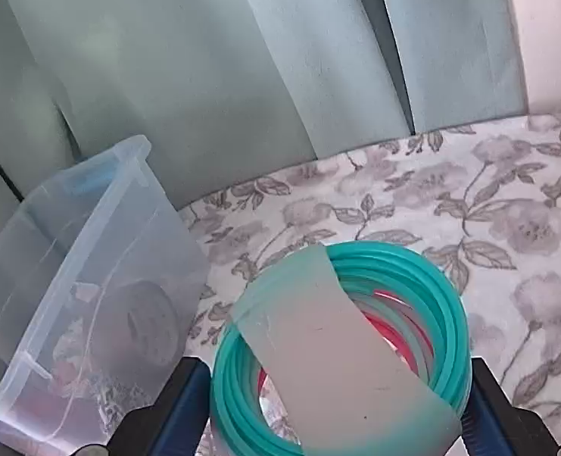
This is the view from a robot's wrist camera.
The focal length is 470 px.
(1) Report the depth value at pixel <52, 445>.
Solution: 11.1 inches
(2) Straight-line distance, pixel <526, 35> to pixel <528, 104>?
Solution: 3.3 inches
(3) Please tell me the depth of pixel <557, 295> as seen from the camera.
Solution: 11.3 inches
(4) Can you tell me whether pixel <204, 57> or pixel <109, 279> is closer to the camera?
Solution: pixel <109, 279>
